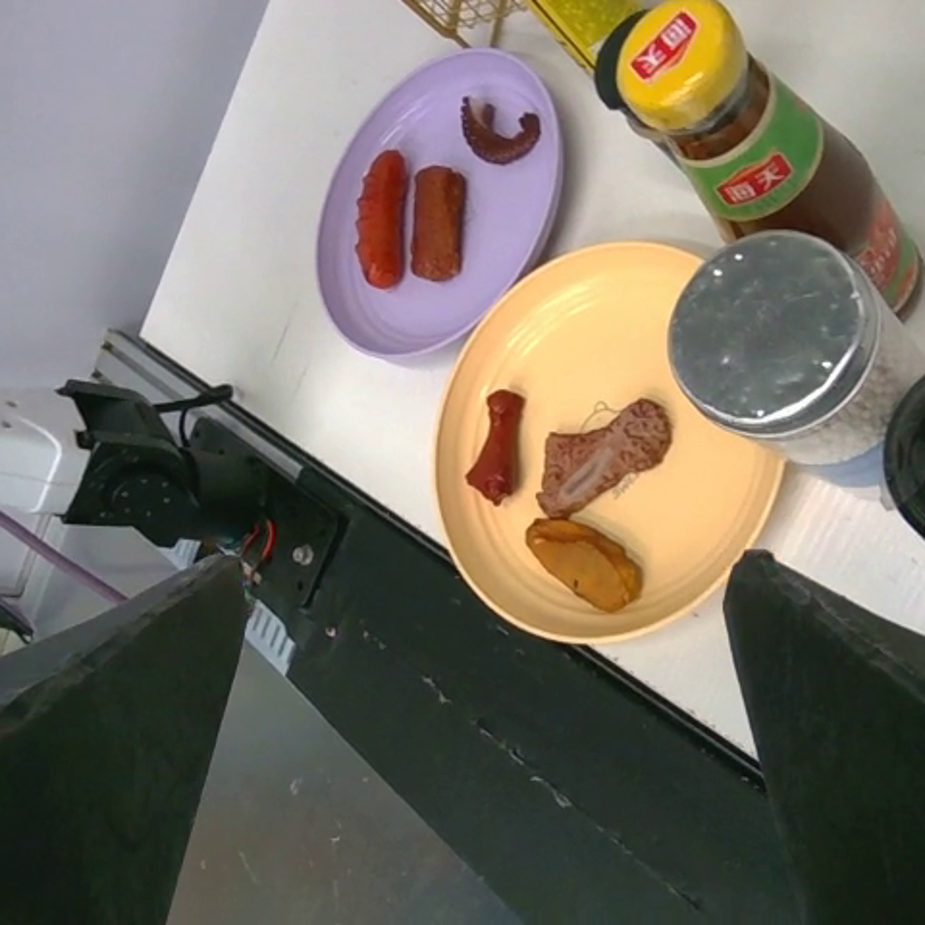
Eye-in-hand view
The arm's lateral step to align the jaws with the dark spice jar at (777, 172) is 8.6 cm to the right.
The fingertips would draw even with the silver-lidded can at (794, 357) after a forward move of 8.5 cm.
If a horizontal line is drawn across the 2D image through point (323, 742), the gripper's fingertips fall above it.
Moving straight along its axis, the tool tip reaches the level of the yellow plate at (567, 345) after 25.7 cm.
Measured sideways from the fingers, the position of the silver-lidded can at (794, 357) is 8.3 cm to the right.
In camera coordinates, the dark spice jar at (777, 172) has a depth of 24.6 cm.
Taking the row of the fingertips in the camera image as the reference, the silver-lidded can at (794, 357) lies above it.
